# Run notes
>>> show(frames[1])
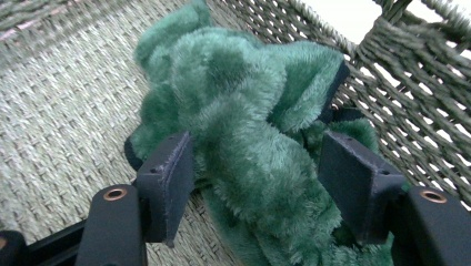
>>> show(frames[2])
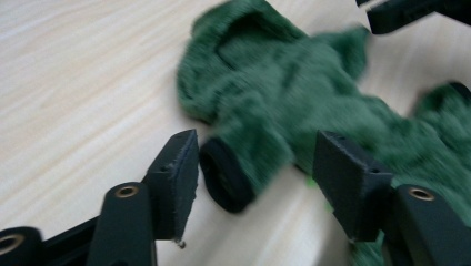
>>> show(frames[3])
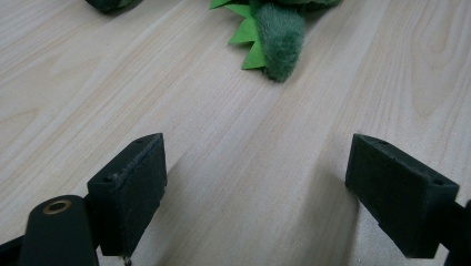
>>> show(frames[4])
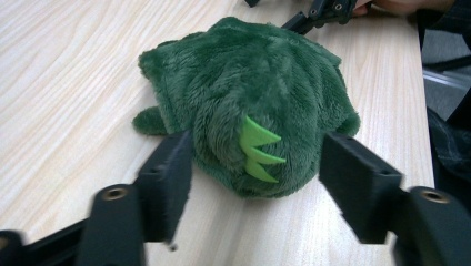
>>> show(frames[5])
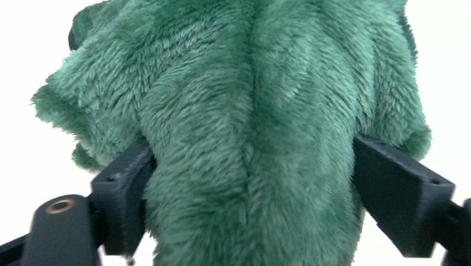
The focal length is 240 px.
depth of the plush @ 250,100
7.6 cm.
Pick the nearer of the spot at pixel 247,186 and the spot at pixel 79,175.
The spot at pixel 247,186.
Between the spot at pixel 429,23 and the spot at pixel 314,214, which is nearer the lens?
The spot at pixel 314,214.
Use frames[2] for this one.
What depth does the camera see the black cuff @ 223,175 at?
12.9 cm.
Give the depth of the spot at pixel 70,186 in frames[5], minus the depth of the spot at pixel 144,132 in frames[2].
-6.6 cm.
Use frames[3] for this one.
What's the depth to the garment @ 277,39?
12.1 cm.
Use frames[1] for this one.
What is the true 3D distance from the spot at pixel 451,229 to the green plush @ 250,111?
8.0 cm.
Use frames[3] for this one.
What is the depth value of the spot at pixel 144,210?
7.3 cm.
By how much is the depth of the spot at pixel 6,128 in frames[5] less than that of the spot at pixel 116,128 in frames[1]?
6.3 cm.
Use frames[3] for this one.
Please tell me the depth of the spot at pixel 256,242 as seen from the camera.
9.3 cm.
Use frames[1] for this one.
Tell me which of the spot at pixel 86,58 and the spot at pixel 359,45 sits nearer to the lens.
The spot at pixel 359,45.
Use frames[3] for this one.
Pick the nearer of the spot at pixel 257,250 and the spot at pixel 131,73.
The spot at pixel 257,250.
